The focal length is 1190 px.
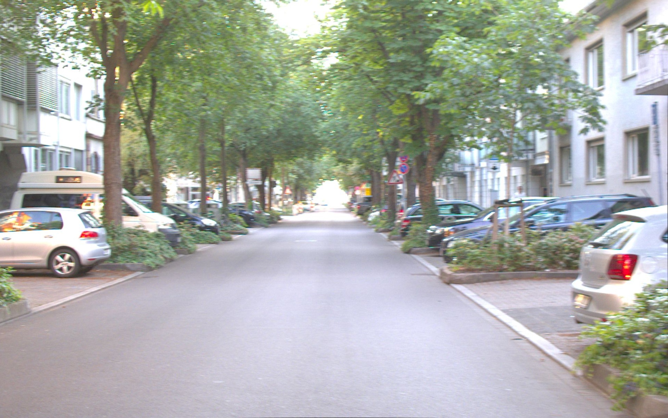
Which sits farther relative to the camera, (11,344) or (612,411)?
(11,344)

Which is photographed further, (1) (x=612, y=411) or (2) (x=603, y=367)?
(2) (x=603, y=367)

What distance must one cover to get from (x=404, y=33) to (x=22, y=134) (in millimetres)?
12150

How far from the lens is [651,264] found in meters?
11.2

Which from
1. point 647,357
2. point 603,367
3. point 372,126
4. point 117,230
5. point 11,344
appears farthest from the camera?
point 372,126

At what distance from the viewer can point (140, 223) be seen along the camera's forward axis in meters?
33.5

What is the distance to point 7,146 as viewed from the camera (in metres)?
39.3

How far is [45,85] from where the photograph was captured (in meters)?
39.8

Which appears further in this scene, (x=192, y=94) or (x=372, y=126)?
(x=372, y=126)

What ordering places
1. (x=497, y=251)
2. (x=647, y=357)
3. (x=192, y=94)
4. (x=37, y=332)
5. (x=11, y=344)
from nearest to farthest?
(x=647, y=357) < (x=11, y=344) < (x=37, y=332) < (x=497, y=251) < (x=192, y=94)

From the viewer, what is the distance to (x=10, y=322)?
1578 centimetres

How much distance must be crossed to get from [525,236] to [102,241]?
8.92 metres

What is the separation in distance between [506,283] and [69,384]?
41.2 ft

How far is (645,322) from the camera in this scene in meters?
9.01

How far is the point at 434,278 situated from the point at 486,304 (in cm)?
582

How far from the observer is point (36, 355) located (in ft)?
40.5

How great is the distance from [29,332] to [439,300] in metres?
6.66

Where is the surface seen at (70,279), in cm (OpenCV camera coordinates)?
(-542, 154, 2476)

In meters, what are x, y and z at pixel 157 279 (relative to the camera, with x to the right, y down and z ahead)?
(-3.66, 1.56, 24.98)

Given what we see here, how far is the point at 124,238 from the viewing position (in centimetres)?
2952

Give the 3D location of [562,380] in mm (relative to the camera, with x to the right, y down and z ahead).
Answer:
(2020, 1527, 10435)

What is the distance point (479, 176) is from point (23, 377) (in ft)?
226

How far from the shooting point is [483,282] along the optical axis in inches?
852
